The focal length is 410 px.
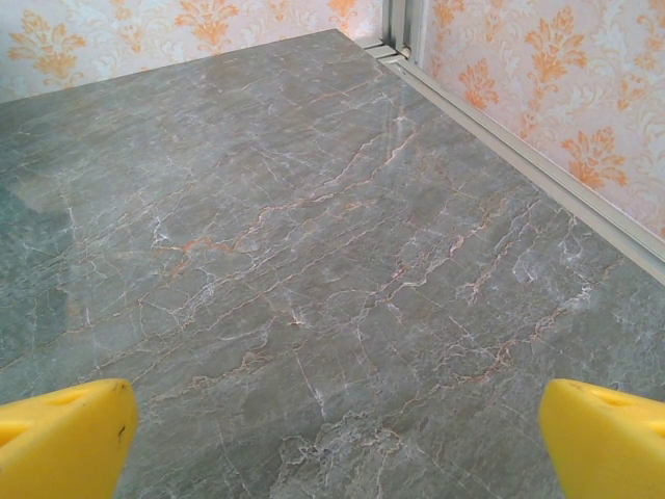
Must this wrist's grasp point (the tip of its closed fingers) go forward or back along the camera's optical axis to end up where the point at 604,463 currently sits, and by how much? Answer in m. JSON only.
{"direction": "back", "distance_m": 0.020}

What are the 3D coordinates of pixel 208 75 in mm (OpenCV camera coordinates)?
(-121, -160, 379)

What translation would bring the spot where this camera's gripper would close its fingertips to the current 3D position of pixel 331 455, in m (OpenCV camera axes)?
(-0.002, 0.044, 0.059)

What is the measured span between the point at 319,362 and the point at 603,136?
270mm

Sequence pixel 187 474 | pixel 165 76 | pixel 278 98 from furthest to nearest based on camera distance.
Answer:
pixel 165 76, pixel 278 98, pixel 187 474

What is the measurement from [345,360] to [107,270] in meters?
0.140

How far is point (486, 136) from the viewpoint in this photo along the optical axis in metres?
0.300

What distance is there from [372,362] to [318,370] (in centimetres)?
2.4

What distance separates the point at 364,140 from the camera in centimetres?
29.2

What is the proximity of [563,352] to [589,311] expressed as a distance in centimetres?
2.8

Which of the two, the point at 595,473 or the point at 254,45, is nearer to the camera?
the point at 595,473

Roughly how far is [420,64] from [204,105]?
25.7 centimetres

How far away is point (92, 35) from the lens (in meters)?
0.361

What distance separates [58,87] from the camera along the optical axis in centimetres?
37.4

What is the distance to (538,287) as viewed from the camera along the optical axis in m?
0.199

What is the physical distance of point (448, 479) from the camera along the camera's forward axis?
14.5 centimetres

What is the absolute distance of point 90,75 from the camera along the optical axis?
1.243ft

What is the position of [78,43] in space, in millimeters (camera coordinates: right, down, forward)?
(-232, -182, 361)

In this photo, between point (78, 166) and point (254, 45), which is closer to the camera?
point (78, 166)

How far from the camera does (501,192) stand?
248mm

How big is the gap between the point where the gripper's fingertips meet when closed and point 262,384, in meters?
0.088

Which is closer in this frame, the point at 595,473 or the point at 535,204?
the point at 595,473

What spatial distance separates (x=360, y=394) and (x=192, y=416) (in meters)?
0.069

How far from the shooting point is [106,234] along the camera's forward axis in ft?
0.785

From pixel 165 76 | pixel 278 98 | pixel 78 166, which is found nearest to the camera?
pixel 78 166

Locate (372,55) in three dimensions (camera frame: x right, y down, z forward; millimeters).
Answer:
(38, -203, 431)

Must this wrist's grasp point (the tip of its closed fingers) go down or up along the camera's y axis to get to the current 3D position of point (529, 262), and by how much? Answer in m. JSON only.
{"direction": "up", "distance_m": 0.027}
